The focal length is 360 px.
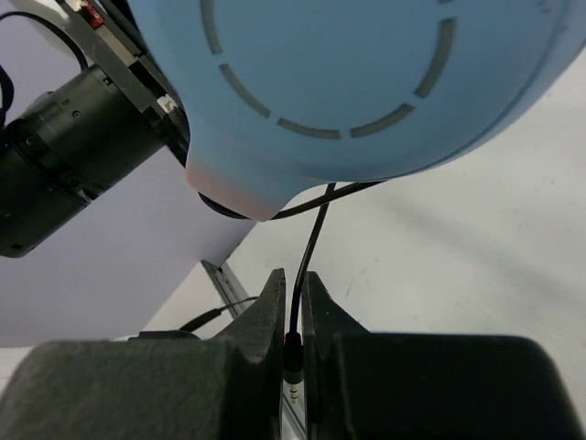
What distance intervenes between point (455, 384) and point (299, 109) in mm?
54

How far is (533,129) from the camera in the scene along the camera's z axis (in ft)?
1.34

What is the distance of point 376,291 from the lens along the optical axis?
43.5 centimetres

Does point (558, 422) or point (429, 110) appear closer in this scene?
point (558, 422)

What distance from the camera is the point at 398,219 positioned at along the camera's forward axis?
46.6 centimetres

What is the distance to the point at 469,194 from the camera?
1.382ft

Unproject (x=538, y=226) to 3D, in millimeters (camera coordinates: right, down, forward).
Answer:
(240, 4, 354)

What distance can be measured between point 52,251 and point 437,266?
566 millimetres

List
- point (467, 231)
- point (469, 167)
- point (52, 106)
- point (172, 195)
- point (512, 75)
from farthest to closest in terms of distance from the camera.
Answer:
point (172, 195)
point (469, 167)
point (467, 231)
point (52, 106)
point (512, 75)

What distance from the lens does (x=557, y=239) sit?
1.111ft

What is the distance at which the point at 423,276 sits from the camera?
0.41 meters

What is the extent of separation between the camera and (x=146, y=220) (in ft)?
2.01

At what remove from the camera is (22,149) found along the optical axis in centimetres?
17.4

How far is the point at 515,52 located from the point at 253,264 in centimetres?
57.4

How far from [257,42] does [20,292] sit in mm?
680

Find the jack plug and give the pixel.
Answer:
(292, 358)

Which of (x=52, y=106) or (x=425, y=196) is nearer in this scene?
(x=52, y=106)

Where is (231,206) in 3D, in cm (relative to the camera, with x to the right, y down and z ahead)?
(-2.3, -0.5, 12.2)
